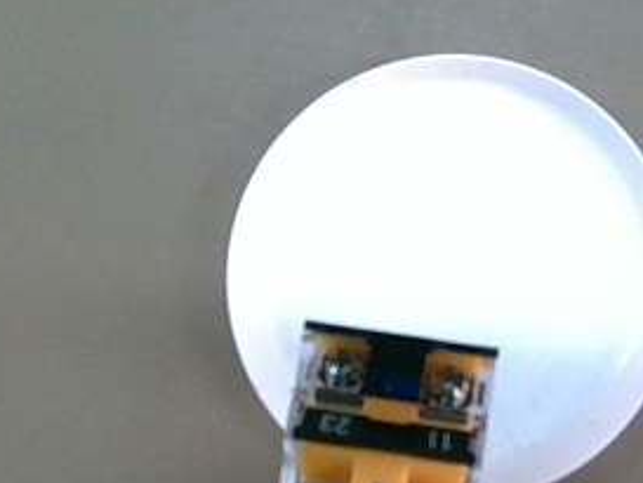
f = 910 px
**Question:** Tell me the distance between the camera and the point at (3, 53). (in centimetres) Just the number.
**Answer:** 40.9

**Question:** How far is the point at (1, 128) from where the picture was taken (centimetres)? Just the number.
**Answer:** 41.1

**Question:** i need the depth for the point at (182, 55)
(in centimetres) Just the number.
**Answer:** 39.8

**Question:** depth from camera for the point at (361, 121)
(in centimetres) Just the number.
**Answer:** 37.9

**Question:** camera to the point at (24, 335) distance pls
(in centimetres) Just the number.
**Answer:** 41.5

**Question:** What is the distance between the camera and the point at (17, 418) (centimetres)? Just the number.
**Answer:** 41.8

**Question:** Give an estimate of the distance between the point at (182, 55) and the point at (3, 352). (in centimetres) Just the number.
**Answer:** 15.2

